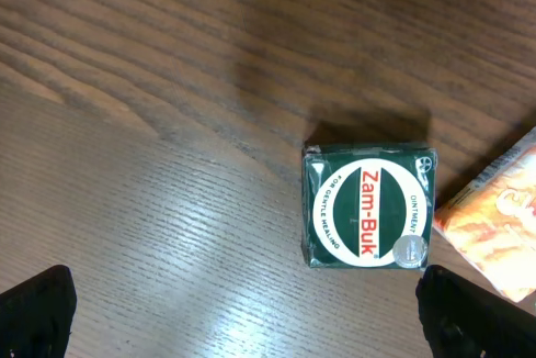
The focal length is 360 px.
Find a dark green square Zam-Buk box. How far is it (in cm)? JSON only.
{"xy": [367, 181], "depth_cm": 17.2}
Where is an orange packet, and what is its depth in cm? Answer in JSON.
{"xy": [514, 222], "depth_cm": 16.7}
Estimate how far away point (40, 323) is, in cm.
8.4
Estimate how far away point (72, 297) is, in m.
0.099
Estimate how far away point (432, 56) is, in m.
0.182
